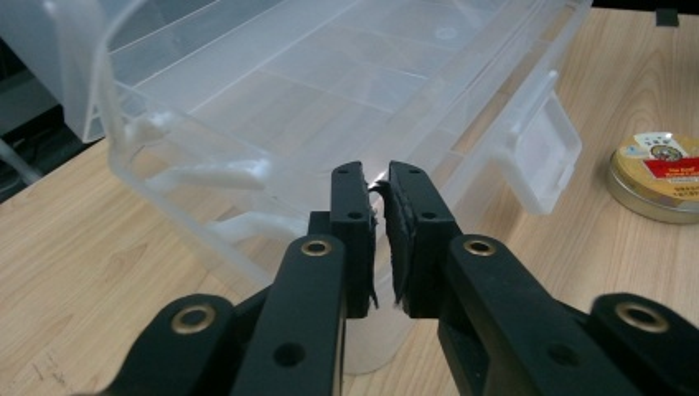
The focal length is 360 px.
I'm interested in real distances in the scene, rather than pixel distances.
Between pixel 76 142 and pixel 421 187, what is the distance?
1.951m

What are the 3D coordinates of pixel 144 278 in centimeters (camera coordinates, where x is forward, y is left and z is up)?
(26.5, 15.3, -5.9)

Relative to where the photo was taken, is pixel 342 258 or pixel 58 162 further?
pixel 58 162

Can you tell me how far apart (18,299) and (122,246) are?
3.00 inches

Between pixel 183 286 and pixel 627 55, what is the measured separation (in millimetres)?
490

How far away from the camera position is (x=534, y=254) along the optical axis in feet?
0.780

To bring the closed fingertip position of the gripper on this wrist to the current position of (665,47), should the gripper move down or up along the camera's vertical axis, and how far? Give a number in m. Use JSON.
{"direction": "up", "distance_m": 0.166}

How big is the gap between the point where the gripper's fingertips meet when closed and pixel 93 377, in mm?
227

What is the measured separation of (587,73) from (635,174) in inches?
7.08

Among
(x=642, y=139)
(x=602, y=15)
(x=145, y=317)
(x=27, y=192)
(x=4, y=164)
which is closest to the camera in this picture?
(x=145, y=317)

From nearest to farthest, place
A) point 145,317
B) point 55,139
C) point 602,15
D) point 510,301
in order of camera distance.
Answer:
point 510,301
point 145,317
point 602,15
point 55,139

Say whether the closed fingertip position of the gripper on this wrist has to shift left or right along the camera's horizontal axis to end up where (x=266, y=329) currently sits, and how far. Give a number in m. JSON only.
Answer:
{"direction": "left", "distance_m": 0.023}

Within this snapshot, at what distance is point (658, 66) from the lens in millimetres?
362

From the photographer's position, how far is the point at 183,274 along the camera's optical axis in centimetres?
26.2

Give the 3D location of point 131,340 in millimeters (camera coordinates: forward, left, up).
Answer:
(232, 143, -93)

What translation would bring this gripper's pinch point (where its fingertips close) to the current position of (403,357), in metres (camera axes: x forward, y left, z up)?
(0.093, -0.021, -0.089)

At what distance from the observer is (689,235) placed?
0.234 meters

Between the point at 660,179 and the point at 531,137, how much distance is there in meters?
0.114

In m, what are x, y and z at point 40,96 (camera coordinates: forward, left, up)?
(1.298, 1.131, 0.373)

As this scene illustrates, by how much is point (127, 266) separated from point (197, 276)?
6.2 cm

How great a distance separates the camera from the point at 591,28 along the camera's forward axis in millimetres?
432

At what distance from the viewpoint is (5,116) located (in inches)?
48.42

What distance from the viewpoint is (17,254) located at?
0.296m

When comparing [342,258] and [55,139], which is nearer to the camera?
[342,258]

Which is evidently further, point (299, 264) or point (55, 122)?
point (55, 122)

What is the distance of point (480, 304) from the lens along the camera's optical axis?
0.063 meters

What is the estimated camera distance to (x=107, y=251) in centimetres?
28.7
